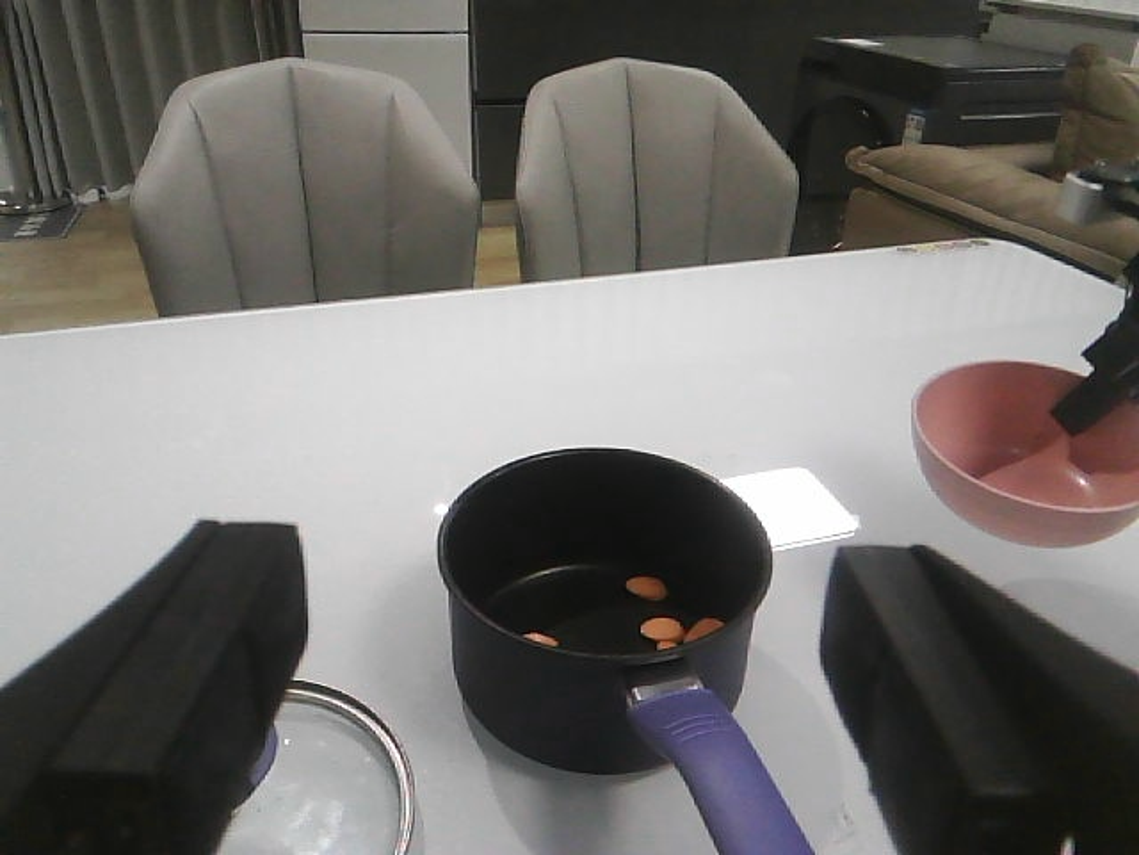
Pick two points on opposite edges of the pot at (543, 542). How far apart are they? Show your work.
True size ≈ 14.4 cm
Edges: (457, 680), (749, 643)
Size in the image = √((749 − 457)² + (680 − 643)²) = 294 px
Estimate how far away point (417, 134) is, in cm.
128.4
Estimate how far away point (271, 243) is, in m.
1.29
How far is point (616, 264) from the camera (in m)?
1.44
